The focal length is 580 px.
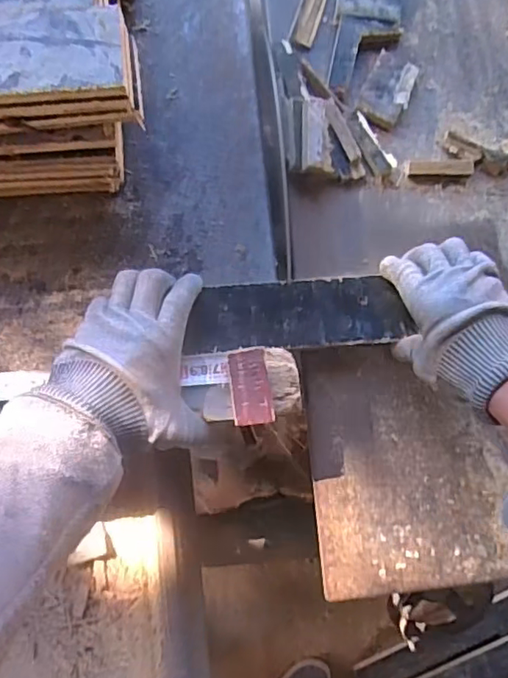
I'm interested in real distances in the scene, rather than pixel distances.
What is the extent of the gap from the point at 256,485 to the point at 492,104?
66.8cm

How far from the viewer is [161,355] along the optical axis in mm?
446

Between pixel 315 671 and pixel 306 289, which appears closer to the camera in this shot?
pixel 306 289

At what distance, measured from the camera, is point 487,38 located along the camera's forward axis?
0.576 metres

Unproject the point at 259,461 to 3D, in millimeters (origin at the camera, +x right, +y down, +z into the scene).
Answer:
(9, 208, 969)

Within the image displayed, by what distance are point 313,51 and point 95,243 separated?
0.277 m

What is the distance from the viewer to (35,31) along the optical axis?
0.420 meters

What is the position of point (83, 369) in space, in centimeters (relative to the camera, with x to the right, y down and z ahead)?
(-13.0, 2.3, 44.1)

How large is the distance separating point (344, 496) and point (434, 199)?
0.293 metres

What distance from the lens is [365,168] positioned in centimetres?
54.8

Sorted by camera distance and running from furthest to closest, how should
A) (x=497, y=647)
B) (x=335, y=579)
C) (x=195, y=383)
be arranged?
(x=497, y=647), (x=335, y=579), (x=195, y=383)

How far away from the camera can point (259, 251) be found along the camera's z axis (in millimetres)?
543

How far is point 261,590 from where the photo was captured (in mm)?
1095

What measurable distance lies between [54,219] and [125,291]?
0.427 feet

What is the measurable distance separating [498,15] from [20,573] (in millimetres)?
636

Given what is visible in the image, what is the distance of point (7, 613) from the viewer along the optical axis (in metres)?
0.305

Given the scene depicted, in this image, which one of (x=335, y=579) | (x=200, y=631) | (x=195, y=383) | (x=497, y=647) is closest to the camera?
(x=195, y=383)

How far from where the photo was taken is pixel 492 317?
42.6 centimetres

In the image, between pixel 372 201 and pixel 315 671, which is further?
pixel 315 671

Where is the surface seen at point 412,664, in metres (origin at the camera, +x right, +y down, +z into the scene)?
(0.316, 0.646, 1.125)

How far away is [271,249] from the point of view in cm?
54.4

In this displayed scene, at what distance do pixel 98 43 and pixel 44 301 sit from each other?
0.227 metres
